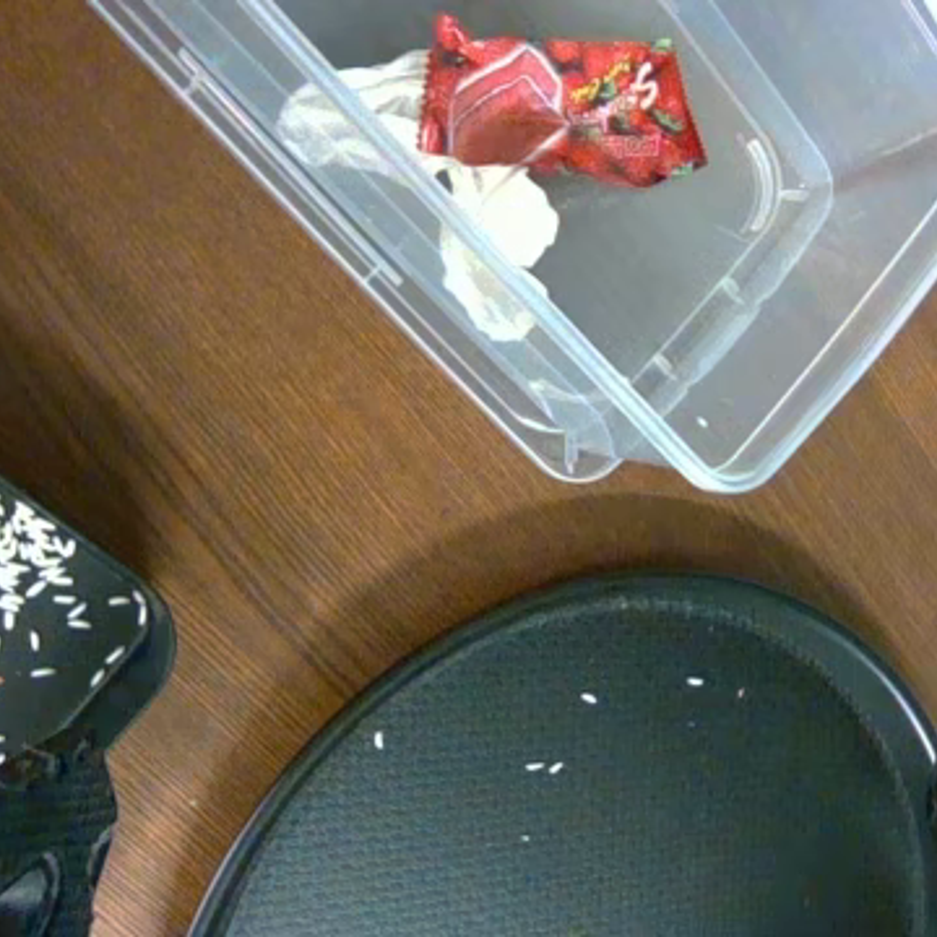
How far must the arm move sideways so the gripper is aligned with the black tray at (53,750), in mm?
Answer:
left by 48 millimeters
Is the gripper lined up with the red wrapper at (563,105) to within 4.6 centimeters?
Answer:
no
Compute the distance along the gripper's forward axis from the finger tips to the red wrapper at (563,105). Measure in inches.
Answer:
~10.3 inches
